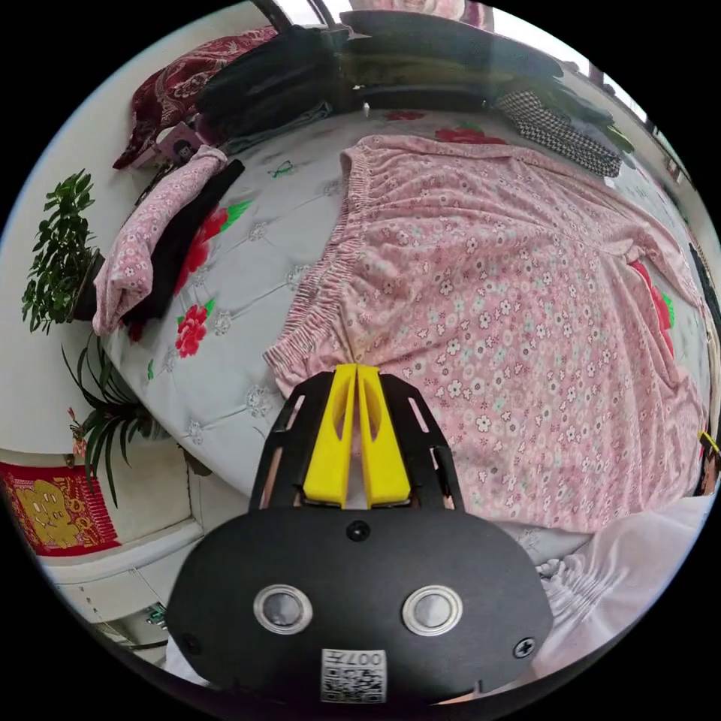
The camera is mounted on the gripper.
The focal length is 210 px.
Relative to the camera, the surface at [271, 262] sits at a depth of 20.9 centimetres.
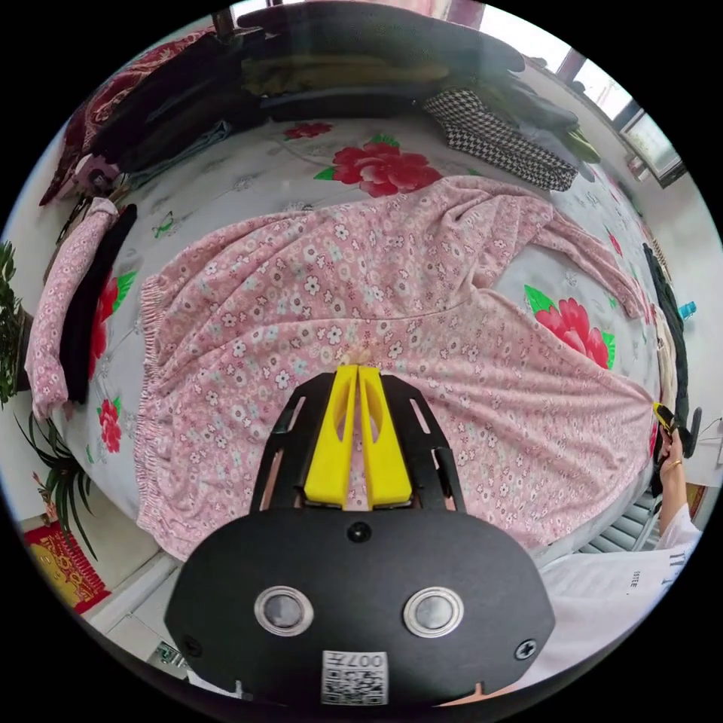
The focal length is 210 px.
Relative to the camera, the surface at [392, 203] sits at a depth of 17.0 centimetres.
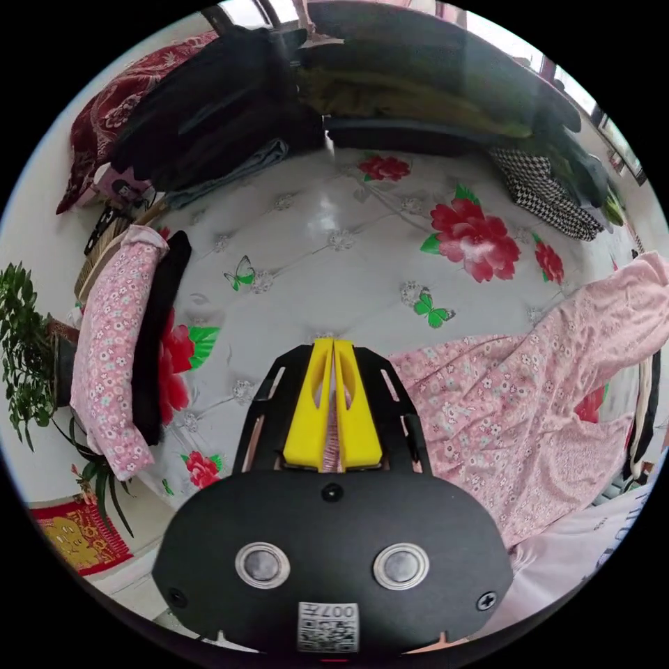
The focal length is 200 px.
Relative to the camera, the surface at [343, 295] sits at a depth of 21.2 centimetres.
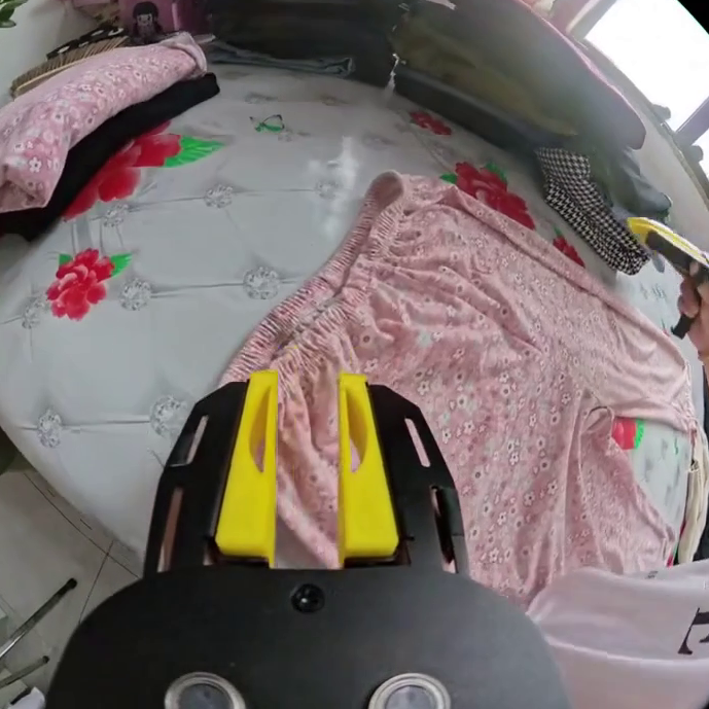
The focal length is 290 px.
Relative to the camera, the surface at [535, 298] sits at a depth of 31.5 centimetres.
